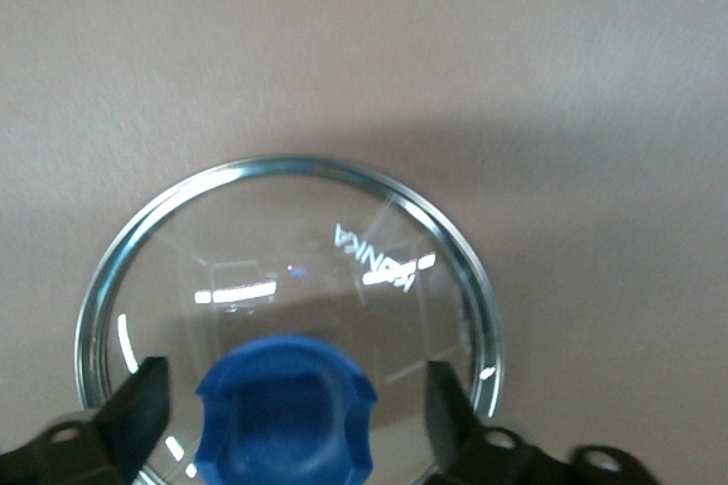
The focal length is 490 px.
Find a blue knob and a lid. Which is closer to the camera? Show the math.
Blue knob: at (287, 431), depth ≈ 15.7 cm
Lid: at (299, 254), depth ≈ 20.1 cm
Comparison: 15.7 < 20.1
Closer to the camera: blue knob
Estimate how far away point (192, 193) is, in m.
0.20
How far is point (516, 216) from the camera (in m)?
0.20
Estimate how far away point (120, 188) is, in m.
0.20
